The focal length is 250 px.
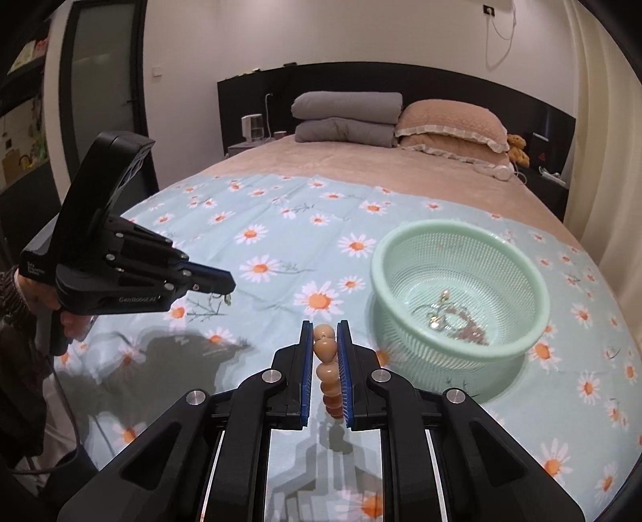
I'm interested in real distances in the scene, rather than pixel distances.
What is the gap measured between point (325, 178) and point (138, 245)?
1.907 feet

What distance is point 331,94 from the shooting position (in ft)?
3.884

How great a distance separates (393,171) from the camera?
0.772 metres

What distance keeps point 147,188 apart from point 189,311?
1797 millimetres

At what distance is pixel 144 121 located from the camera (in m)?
1.225

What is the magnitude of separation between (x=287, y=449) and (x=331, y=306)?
0.172m

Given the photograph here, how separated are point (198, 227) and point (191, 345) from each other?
0.297 metres

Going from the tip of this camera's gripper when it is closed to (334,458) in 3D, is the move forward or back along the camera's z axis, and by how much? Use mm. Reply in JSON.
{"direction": "forward", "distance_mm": 24}

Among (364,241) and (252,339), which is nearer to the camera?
(252,339)

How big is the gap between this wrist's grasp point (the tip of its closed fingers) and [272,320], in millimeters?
159

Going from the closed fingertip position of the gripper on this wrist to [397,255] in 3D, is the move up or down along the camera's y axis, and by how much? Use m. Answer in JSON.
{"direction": "up", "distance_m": 0.050}

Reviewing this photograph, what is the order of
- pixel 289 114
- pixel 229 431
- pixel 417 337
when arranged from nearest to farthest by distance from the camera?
pixel 229 431, pixel 417 337, pixel 289 114

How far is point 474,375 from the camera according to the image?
0.204m

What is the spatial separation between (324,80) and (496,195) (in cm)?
148.2

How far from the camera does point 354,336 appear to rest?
25.6 cm

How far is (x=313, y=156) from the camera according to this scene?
38.12 inches

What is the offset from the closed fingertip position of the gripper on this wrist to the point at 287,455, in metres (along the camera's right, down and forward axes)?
(-0.027, 0.115, 0.026)

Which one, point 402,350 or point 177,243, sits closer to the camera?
point 402,350

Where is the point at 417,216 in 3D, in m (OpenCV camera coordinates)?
(0.205, -0.106, 0.484)

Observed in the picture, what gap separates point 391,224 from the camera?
1.486 ft

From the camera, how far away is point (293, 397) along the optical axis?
0.212 feet

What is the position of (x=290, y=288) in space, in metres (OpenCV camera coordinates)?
(-0.038, 0.027, 0.316)

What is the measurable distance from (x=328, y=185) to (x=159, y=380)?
1.856 ft

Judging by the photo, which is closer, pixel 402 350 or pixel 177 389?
pixel 177 389

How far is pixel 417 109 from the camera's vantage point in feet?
3.685

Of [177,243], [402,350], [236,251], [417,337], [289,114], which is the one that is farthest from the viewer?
[289,114]

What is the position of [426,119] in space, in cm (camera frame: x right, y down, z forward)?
(58.4, -80.5, 108.4)
